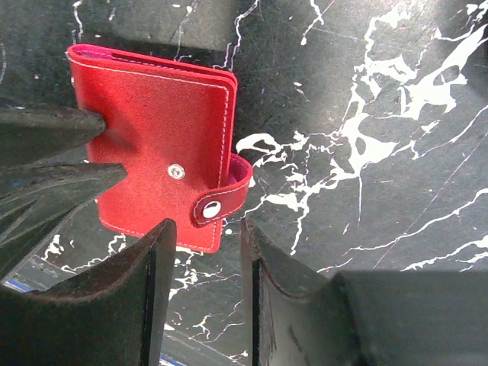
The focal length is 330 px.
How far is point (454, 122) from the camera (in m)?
0.140
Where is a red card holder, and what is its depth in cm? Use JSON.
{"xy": [162, 101], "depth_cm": 14.3}
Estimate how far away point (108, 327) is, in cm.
6.2
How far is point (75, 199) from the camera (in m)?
0.144
